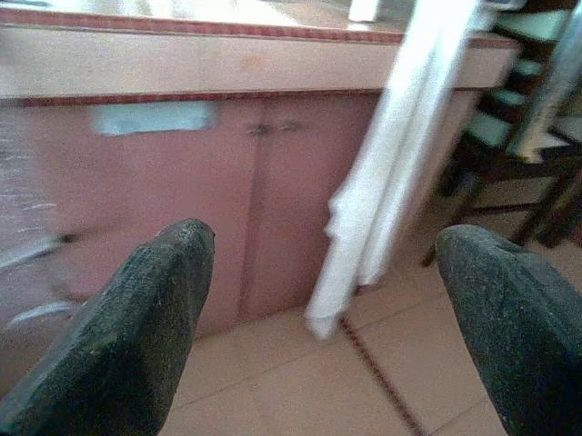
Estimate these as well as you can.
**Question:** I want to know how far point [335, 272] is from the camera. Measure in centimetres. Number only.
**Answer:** 79.6

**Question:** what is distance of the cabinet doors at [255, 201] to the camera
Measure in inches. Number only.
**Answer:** 26.4

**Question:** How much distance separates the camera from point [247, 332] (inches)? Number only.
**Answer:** 37.1

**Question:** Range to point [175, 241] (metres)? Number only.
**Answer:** 0.079

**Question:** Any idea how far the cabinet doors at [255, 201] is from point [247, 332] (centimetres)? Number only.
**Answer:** 43.4

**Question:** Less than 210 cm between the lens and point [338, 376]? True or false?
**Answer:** True

